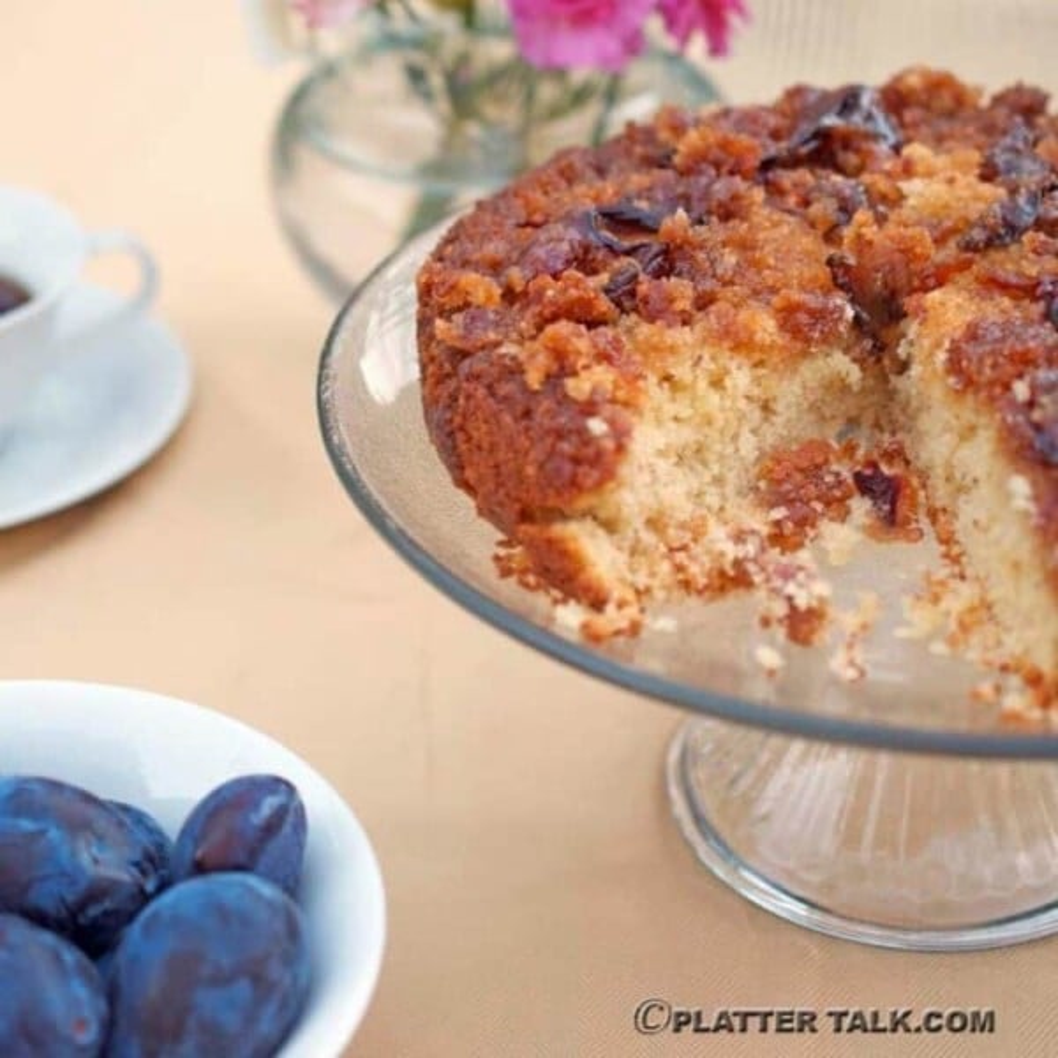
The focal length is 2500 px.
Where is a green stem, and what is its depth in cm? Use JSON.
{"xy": [605, 108], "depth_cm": 83.1}
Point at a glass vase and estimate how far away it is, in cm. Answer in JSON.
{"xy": [434, 134], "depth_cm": 83.8}
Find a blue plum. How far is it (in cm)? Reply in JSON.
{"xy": [210, 972], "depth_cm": 54.1}
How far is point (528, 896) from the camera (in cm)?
63.9
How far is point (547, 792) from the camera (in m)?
0.667
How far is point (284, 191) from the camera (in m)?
0.849
